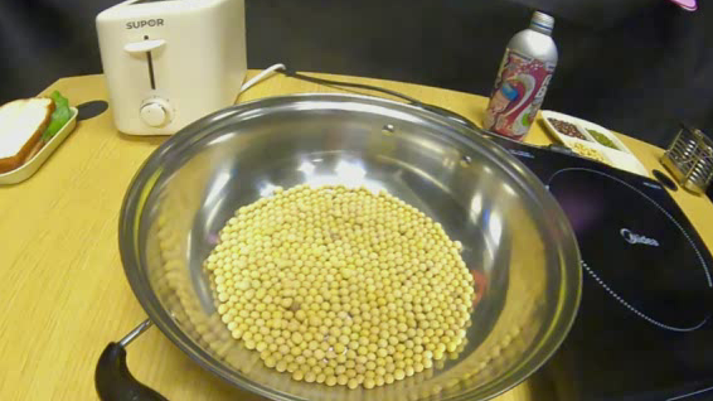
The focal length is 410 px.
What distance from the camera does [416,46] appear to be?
2.125 feet

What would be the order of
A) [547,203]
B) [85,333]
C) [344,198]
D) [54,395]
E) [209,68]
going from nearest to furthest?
[54,395], [85,333], [547,203], [344,198], [209,68]

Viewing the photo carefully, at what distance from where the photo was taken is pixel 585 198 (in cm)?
30.7

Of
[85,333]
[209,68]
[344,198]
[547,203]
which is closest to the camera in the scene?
[85,333]

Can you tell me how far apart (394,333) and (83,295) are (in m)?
0.208

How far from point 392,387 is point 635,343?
0.155 m

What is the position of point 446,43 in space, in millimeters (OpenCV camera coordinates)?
(162, -314, 645)

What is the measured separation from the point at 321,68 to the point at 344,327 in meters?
0.562

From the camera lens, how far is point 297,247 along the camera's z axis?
26.2 centimetres

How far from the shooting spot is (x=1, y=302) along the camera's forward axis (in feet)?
0.650

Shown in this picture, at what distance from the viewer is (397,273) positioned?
259mm

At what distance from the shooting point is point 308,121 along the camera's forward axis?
1.015 ft

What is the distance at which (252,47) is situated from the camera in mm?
624

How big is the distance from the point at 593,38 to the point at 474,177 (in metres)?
0.629

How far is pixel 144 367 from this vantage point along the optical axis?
18.6cm

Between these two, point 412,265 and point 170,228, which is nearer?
point 170,228

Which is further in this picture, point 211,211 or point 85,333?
point 211,211

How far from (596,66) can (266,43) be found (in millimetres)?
626

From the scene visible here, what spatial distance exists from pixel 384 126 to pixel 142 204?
0.194 m

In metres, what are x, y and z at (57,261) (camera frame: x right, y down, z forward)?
(-0.223, 0.043, 0.238)

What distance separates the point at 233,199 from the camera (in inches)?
10.97

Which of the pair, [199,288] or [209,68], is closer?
[199,288]

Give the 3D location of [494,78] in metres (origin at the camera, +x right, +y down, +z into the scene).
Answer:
(0.257, -0.261, 0.688)
